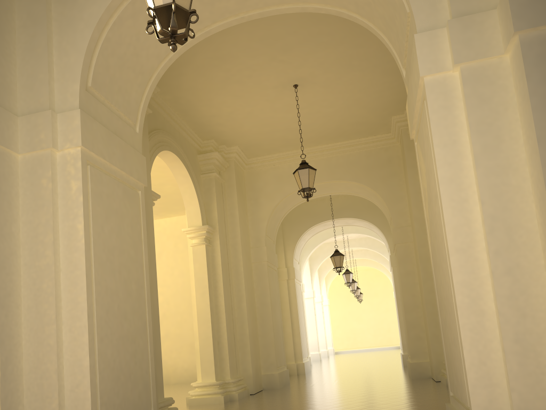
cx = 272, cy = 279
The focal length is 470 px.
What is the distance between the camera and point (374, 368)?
16811 mm

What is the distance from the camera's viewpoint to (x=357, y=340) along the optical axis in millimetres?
38585

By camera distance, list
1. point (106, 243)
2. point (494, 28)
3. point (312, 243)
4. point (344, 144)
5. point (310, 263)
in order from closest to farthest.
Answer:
point (494, 28) < point (106, 243) < point (344, 144) < point (312, 243) < point (310, 263)

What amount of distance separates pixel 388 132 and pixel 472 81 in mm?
8944

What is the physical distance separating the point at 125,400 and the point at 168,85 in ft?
22.0

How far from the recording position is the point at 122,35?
5.61 meters

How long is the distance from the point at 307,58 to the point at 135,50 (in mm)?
4145

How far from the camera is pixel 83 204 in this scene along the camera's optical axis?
5013 mm

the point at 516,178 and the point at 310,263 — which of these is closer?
the point at 516,178

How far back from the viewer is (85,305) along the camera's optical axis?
4864 millimetres

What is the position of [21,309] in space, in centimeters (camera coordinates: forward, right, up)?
(491, -264, -32)

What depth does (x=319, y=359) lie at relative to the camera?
85.5ft

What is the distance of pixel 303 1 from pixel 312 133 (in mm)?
6345

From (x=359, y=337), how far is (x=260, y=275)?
26.8 metres

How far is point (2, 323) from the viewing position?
4.64 metres

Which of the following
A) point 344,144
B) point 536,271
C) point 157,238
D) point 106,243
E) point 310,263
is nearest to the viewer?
point 536,271

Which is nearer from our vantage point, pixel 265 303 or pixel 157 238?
pixel 265 303

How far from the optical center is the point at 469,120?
4091mm

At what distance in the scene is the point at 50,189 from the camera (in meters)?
5.00

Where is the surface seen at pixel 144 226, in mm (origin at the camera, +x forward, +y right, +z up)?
(6311, -1741, 715)

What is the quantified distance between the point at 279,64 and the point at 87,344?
6.76m

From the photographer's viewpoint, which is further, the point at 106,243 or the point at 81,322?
the point at 106,243

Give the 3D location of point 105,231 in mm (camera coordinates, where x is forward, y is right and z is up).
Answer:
(5374, -1924, 547)
